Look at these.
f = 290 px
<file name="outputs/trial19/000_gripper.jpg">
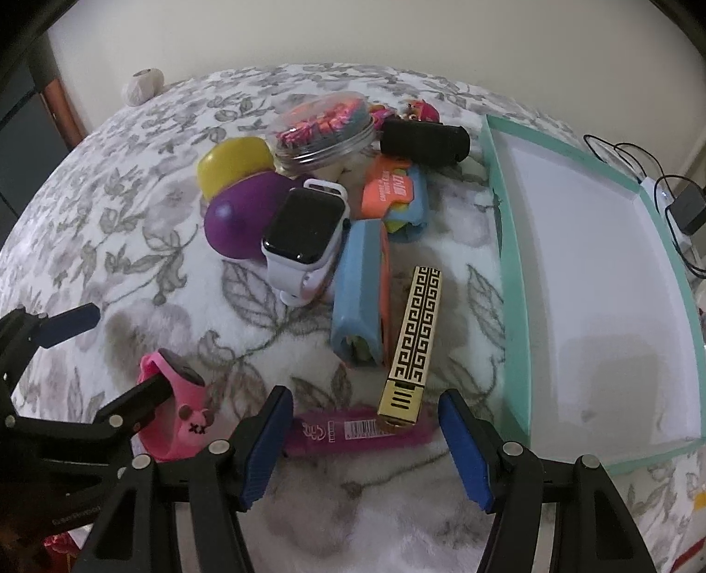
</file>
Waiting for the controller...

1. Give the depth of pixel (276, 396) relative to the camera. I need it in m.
0.098
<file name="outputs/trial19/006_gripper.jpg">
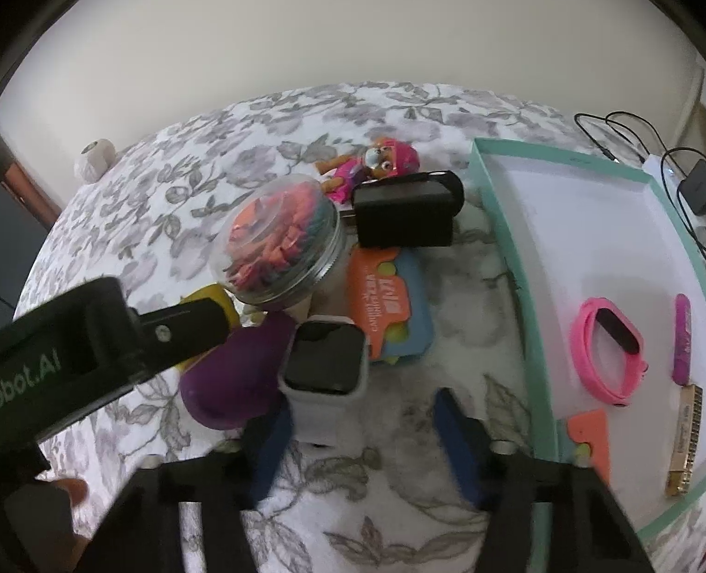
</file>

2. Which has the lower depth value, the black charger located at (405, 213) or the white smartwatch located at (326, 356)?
white smartwatch
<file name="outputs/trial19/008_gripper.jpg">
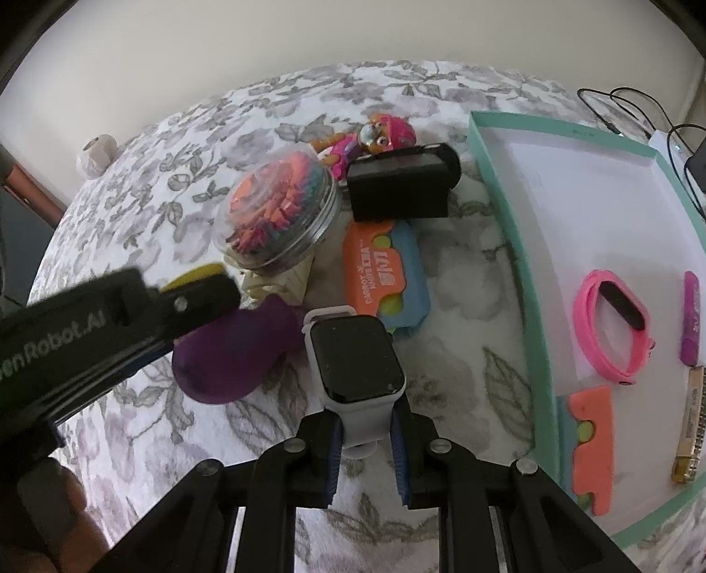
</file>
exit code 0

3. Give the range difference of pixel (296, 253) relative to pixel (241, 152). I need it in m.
-0.134
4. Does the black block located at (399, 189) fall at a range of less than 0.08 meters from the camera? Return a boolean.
False
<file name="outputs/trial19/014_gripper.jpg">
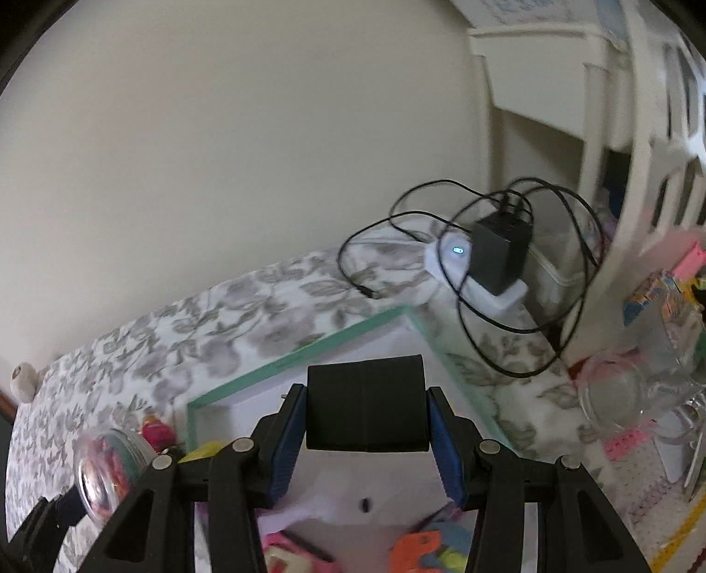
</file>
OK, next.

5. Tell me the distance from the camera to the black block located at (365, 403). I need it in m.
0.107
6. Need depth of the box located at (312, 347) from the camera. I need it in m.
0.242
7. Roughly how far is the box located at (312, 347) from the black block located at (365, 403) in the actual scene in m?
0.141
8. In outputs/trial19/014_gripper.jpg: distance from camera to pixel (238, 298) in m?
0.362
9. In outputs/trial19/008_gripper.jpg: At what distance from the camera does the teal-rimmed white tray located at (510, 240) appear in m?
0.136
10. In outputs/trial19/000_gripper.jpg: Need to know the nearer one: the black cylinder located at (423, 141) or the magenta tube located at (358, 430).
magenta tube
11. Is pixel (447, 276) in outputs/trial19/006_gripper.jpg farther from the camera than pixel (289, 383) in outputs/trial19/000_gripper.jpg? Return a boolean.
True
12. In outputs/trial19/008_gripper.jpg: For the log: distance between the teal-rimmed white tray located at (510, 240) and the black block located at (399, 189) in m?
0.066
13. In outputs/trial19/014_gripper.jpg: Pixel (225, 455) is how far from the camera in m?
0.066
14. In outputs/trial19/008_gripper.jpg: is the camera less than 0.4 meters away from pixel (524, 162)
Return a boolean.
True
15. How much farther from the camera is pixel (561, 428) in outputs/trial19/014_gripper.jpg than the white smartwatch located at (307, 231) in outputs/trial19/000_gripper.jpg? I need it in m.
0.035
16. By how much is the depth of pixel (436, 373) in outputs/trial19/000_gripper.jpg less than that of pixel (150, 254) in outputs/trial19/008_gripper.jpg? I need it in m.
0.093
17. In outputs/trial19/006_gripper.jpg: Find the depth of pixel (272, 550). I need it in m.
0.100
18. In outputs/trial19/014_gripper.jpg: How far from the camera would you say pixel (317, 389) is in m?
0.115
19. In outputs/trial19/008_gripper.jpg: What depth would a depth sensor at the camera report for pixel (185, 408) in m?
0.152
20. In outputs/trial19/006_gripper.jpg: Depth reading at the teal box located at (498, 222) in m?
0.158
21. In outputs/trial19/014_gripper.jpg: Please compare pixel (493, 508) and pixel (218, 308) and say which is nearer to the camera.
pixel (493, 508)
